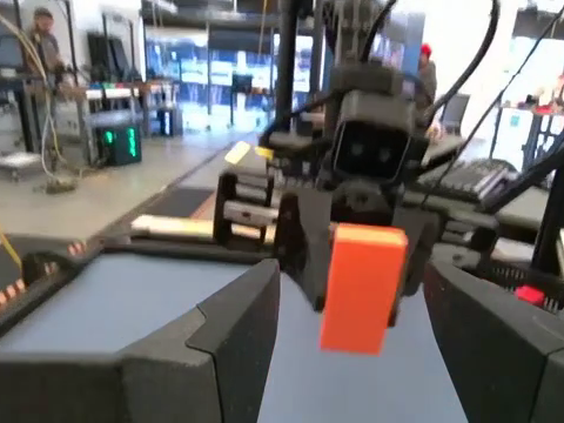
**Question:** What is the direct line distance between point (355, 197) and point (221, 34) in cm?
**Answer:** My estimate is 564.0 cm.

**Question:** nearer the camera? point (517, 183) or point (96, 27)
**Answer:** Point (517, 183).

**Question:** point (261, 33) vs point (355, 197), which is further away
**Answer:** Point (261, 33) is more distant.

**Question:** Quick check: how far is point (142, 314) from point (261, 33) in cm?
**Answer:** It comes to 539.5 cm.

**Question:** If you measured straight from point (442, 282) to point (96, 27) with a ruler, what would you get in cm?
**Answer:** The distance is about 569.4 cm.

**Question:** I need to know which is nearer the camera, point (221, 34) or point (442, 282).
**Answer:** Should be point (442, 282).

